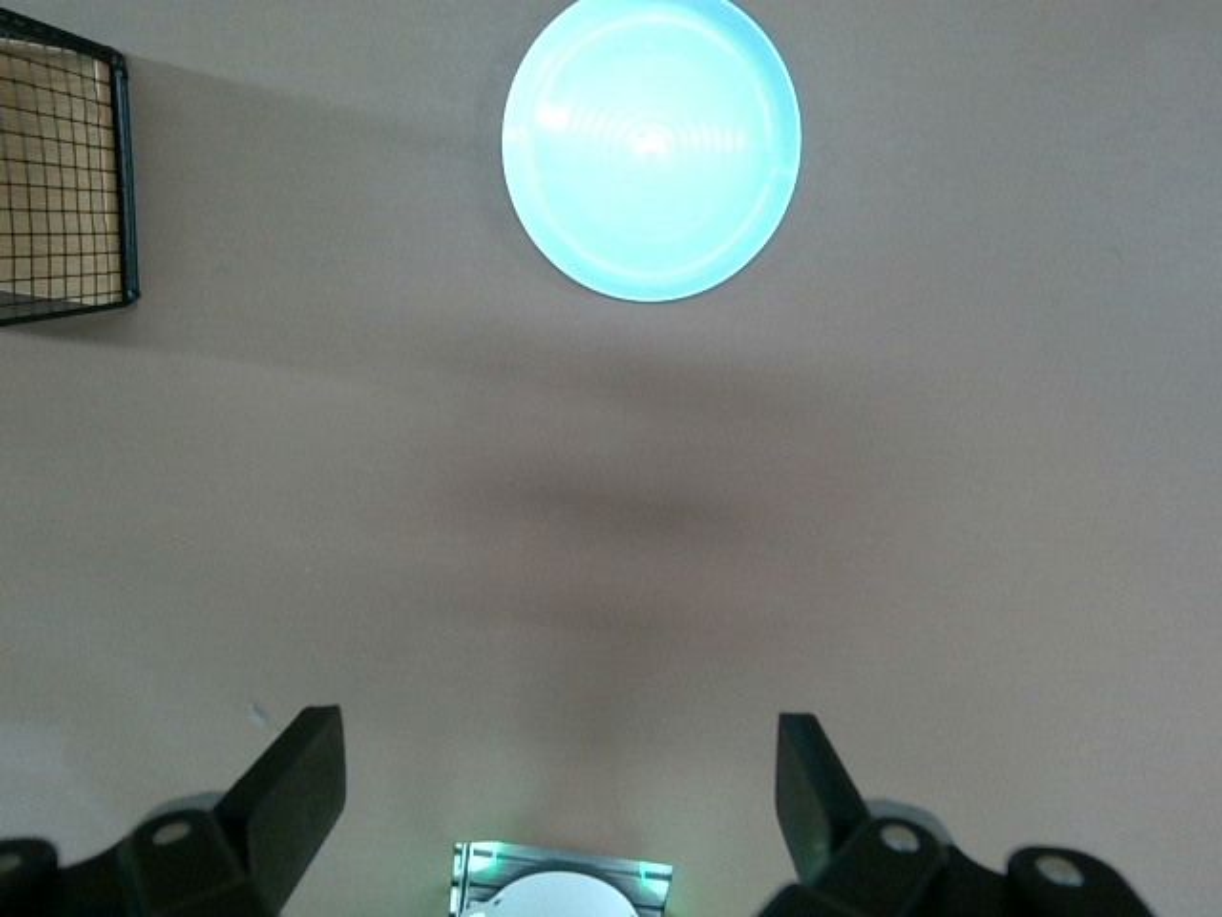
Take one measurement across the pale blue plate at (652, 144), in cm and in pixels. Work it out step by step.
True span ~ 18.8 cm
Edge pixels: (503, 151), (800, 151)
Span in the image = 800 - 503 = 297 px
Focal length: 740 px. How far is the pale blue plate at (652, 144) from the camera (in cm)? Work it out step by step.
Distance = focal length * true span / span in the image = 740 * 18.8 / 297 = 46.8 cm
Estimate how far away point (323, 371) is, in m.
0.52
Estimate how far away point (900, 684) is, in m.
0.60
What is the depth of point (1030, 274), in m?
0.49
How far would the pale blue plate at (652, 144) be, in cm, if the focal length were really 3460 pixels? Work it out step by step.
Distance = focal length * true span / span in the image = 3460 * 18.8 / 297 = 219.0 cm
